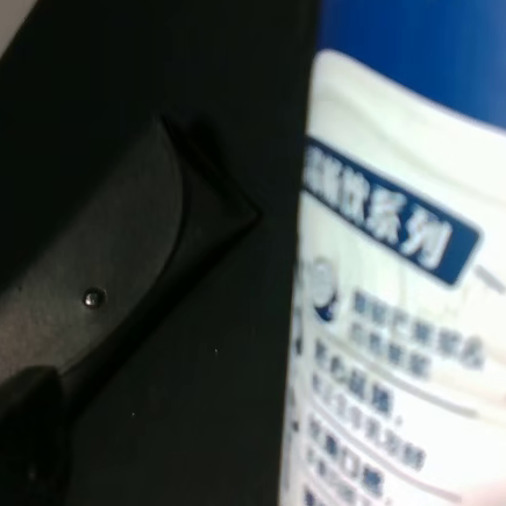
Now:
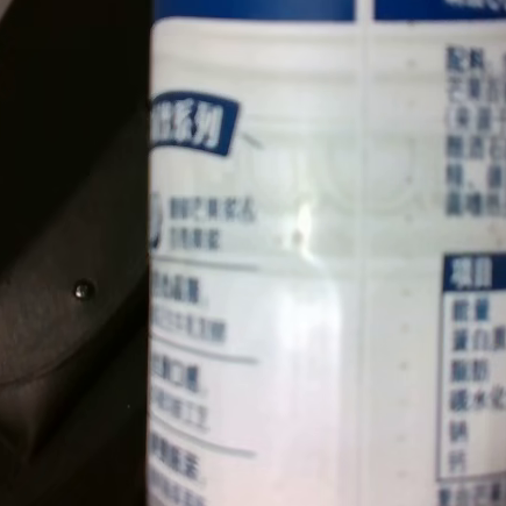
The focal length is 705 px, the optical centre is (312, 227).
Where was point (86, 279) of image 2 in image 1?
[96, 288]
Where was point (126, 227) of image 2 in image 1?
[137, 237]
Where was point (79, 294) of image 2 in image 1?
[89, 302]
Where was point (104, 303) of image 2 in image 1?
[113, 311]
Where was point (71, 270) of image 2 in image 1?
[82, 278]
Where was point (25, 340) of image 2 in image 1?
[33, 346]
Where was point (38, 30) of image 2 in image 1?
[56, 41]
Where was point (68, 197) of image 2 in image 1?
[81, 206]
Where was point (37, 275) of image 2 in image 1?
[48, 282]
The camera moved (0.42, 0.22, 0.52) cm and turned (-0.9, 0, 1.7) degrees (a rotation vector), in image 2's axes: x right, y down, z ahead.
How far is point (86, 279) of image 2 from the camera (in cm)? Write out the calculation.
Match in image 1: (96, 288)
Lens distortion: small
Without the rotation = (96, 288) rotated by (0.9, 0, -1.7) degrees = (98, 283)
Parallax in x = 98 - 86 = 12 px
Pixels from centre = 98 - 312 = -214 px
Depth = (focal length * move right - pixels from centre * move ahead) / parallax = (705 * 0.42 - (-214) * 0.52) / 12 = (296.1 - (-111.28)) / 12 = 407.38 / 12 = 33.9 cm
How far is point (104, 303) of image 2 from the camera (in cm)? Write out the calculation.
Match in image 1: (113, 311)
Lens distortion: small
Without the rotation = (113, 311) rotated by (0.9, 0, -1.7) degrees = (116, 306)
Parallax in x = 116 - 104 = 12 px
Pixels from centre = 116 - 312 = -196 px
Depth = (focal length * move right - pixels from centre * move ahead) / parallax = (705 * 0.42 - (-196) * 0.52) / 12 = (296.1 - (-101.92)) / 12 = 398.02 / 12 = 33.2 cm
